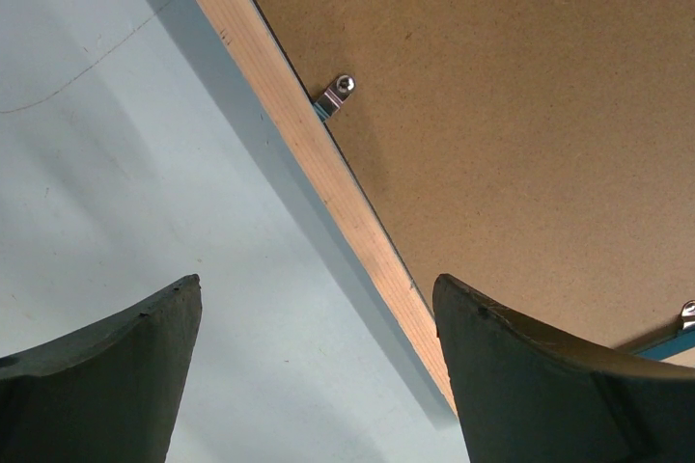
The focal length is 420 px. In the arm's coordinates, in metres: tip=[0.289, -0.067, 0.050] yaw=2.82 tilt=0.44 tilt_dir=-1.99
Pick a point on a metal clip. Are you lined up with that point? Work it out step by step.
Metal clip: pixel (330, 100)
Where the gripper would land: (312, 235)
Error right in the picture: about 0.007 m
Error up in the picture: about 0.060 m
Picture right, in the arm's axes = (cos(yaw), sin(yaw)) = (cos(2.82), sin(2.82)) = (-0.949, 0.316)
Picture up, in the arm's axes = (-sin(yaw), cos(yaw)) = (-0.316, -0.949)
Move = error right * picture right + error up * picture up = 0.007 * (-0.949, 0.316) + 0.060 * (-0.316, -0.949) = (-0.026, -0.055) m
Target = tip + move = (0.289, -0.067) + (-0.026, -0.055) = (0.263, -0.122) m
Length of the move = sqrt((-0.026)^2 + (-0.055)^2) = 0.061 m
Lined up (within 0.02 m)? 0.061 >= 0.02, so no
